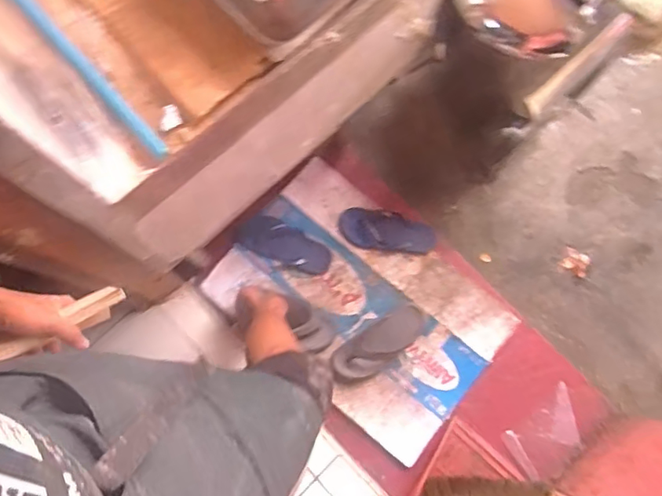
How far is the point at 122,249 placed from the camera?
2.927ft

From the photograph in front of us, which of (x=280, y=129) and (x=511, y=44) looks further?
(x=511, y=44)

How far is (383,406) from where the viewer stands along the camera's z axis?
4.288ft

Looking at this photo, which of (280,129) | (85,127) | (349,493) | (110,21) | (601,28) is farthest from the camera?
(349,493)

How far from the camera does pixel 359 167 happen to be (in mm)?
1457

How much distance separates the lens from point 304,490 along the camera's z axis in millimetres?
1203

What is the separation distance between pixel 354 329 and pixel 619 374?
0.693 metres

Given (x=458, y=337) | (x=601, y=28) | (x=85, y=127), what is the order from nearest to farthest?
1. (x=85, y=127)
2. (x=601, y=28)
3. (x=458, y=337)

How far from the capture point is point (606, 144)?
58.90 inches

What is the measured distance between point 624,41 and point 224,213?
4.088 feet

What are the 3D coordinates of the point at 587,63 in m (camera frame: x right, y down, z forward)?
(0.508, -0.366, 1.078)

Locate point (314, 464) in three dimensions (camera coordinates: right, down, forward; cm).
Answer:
(-3.6, 47.6, 120.3)

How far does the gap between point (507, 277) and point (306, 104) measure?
0.774 m

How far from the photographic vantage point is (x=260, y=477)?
558 millimetres

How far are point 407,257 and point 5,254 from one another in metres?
0.909

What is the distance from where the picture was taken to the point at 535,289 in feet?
4.821

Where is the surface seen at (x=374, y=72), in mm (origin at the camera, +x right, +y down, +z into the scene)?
(82, -335, 1042)

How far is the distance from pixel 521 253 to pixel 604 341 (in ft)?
1.015

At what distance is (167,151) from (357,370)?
73.1cm

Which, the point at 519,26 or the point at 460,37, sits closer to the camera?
the point at 519,26

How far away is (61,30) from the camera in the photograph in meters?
0.833

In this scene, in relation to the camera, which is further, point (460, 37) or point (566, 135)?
point (566, 135)

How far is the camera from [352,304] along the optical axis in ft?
4.483
